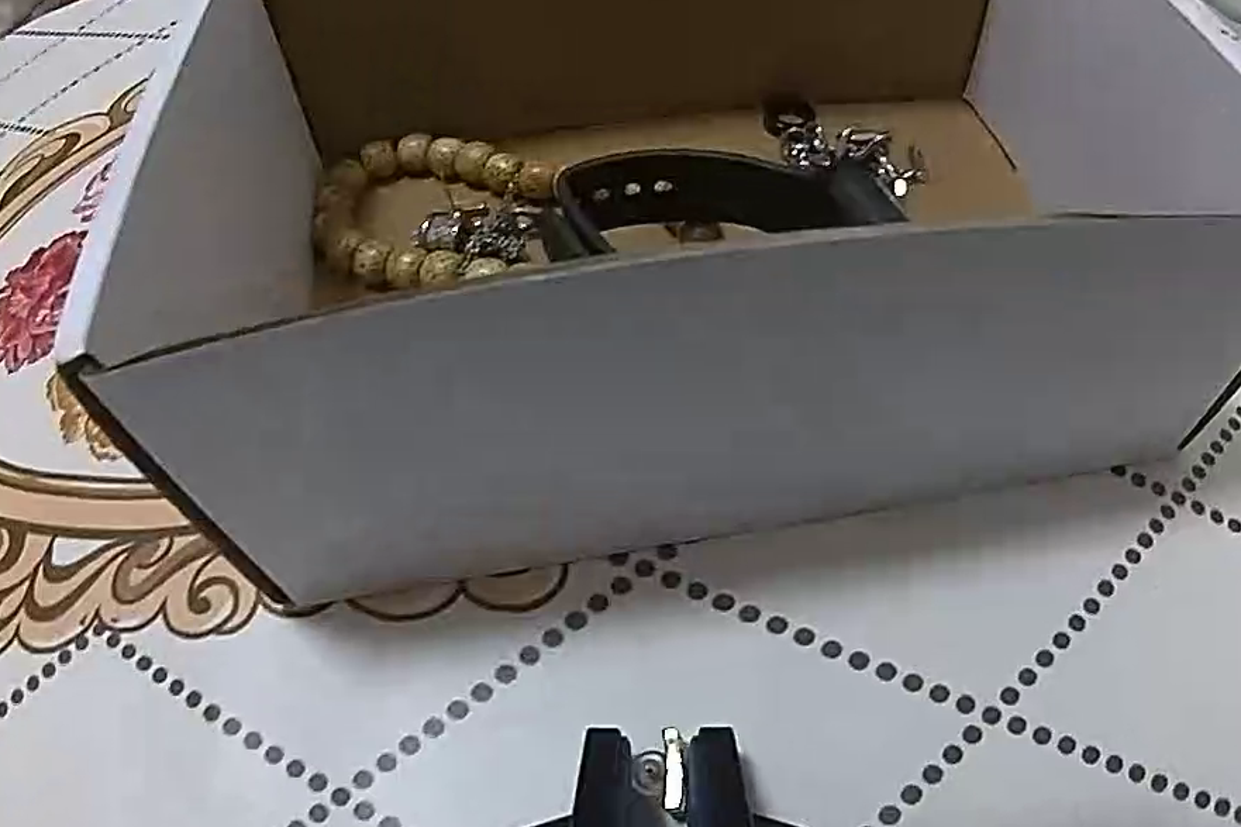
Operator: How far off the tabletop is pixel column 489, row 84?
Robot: 2.0 cm
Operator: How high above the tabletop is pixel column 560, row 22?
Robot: 3.4 cm
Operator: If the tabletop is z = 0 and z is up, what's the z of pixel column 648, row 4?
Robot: 3.5 cm
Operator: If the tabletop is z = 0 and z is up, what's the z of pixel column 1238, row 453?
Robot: 0.0 cm
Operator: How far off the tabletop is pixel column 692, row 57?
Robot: 1.9 cm
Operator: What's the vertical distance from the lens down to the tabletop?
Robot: 13.5 cm
